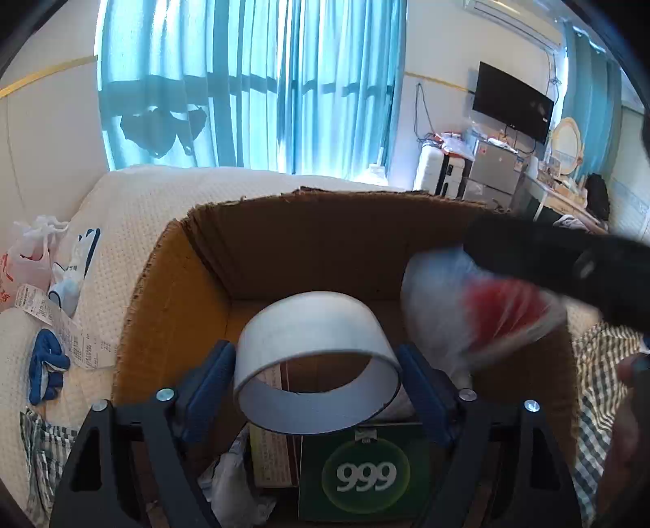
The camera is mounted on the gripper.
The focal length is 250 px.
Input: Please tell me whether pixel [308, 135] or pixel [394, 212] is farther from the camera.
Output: Pixel [308, 135]
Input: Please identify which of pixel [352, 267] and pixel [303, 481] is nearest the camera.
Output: Pixel [303, 481]
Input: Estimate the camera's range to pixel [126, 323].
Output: Around 0.112 m
